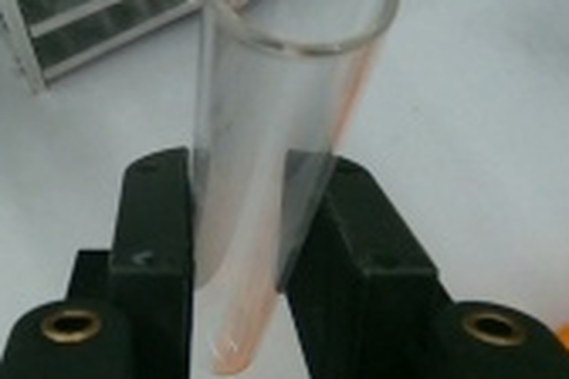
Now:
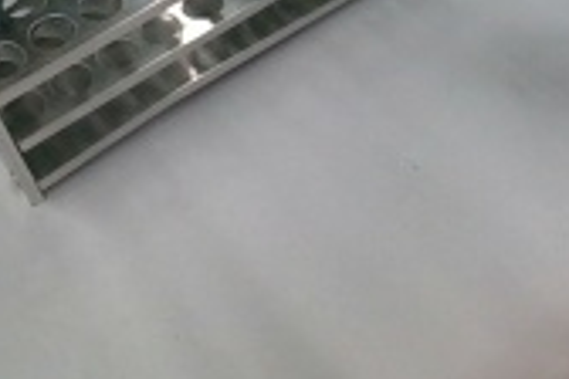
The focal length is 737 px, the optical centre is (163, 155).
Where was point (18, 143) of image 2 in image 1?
[29, 28]
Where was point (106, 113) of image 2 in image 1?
[116, 13]
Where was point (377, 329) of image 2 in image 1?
hidden
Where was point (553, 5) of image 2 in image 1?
out of view
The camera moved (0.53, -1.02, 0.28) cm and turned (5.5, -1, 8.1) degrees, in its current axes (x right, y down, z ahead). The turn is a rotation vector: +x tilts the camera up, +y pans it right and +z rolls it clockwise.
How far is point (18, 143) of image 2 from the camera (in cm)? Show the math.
In image 1: (29, 28)
Lens distortion: small
With the camera's turn undone = (29, 28) rotated by (-5.5, 1, -8.1) degrees = (32, 119)
Disparity in y = 119 - 143 = -24 px
Pixels from centre = 119 - 155 = -36 px
Depth = (focal length * move down - pixels from centre * move ahead) / disparity = (737 * (-1.02) - (-36) * 0.28) / (-24) = (-751.74 - (-10.08)) / (-24) = -741.66 / (-24) = 30.9 cm
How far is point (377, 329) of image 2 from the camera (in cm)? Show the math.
In image 1: hidden, so can't triangulate
Estimated depth: about 27.8 cm
